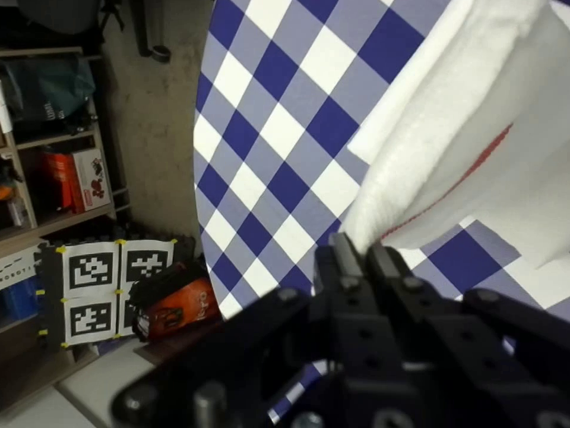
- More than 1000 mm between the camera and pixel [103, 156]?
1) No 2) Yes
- 2) Yes
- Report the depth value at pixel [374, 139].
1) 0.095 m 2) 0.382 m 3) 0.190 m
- 2) 0.382 m
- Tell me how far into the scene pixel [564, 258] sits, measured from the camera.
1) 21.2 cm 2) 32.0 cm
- 2) 32.0 cm
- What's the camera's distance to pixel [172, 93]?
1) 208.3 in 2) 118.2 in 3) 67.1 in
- 3) 67.1 in
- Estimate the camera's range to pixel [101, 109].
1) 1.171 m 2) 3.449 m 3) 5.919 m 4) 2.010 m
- 4) 2.010 m
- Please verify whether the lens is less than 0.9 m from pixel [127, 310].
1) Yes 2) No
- 2) No
